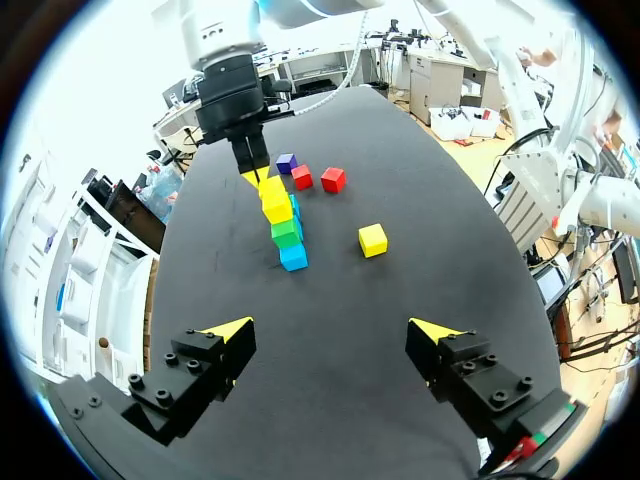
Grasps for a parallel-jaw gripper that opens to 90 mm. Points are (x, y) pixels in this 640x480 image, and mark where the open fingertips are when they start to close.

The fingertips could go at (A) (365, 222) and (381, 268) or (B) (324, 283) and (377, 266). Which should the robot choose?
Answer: A

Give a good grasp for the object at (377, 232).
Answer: [[354, 249], [390, 239]]

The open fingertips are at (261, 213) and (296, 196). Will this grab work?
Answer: Yes

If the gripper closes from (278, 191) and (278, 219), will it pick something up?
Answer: No

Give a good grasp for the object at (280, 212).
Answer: [[263, 219], [300, 202]]

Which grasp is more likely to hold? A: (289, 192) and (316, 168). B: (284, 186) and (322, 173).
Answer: B

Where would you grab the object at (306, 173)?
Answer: [[292, 184], [315, 177]]

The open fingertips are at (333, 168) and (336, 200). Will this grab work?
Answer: Yes

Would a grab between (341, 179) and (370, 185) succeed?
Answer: No

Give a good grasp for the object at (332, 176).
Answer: [[316, 184], [346, 192]]

